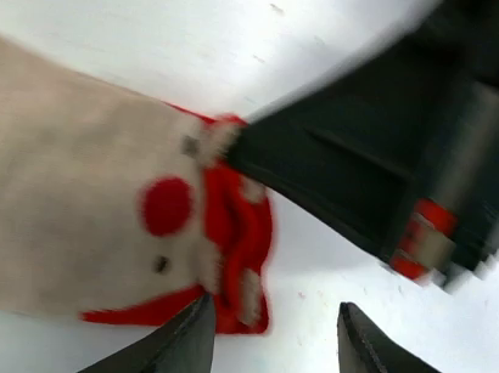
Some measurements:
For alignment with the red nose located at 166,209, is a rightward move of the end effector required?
No
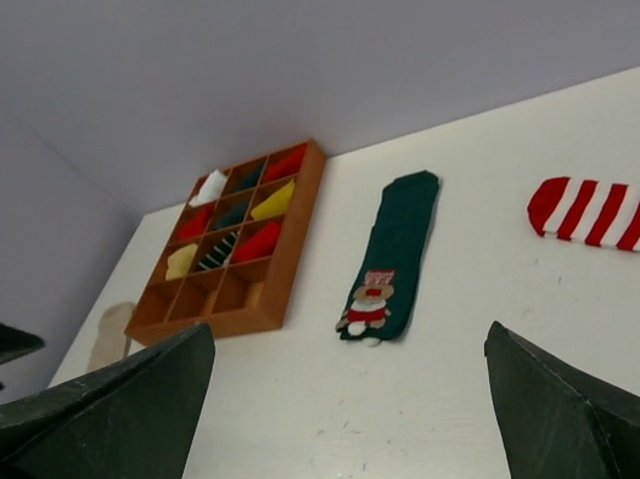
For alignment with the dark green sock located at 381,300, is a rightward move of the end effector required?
Yes
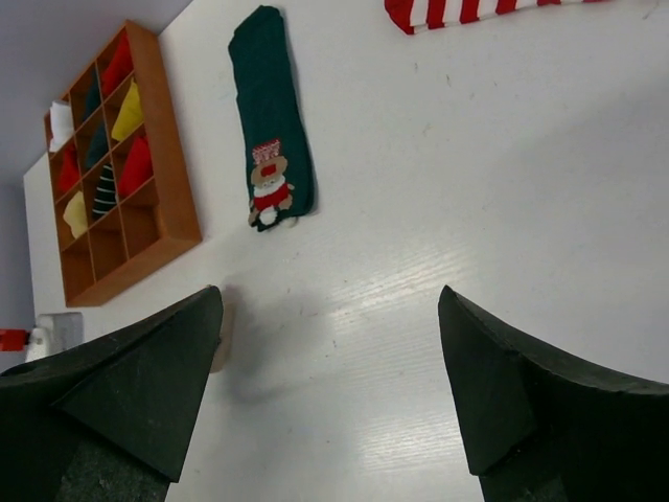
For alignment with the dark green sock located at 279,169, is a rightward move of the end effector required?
No
